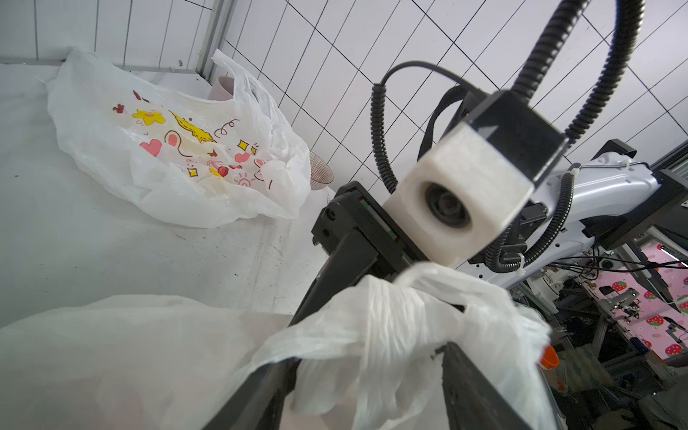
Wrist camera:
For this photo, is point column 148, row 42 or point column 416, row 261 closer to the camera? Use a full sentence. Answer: Checking point column 148, row 42 against point column 416, row 261, the one with less depth is point column 416, row 261.
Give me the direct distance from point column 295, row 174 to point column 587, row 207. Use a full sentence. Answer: The distance separating point column 295, row 174 and point column 587, row 207 is roughly 40.9cm.
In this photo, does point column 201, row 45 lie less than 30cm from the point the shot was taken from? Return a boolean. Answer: False
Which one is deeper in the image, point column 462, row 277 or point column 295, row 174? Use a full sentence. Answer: Of point column 295, row 174 and point column 462, row 277, the one farther from the camera is point column 295, row 174.
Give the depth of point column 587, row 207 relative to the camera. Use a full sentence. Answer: In this image, the depth of point column 587, row 207 is roughly 28.6cm.
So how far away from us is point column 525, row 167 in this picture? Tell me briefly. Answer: The depth of point column 525, row 167 is 7.3cm.
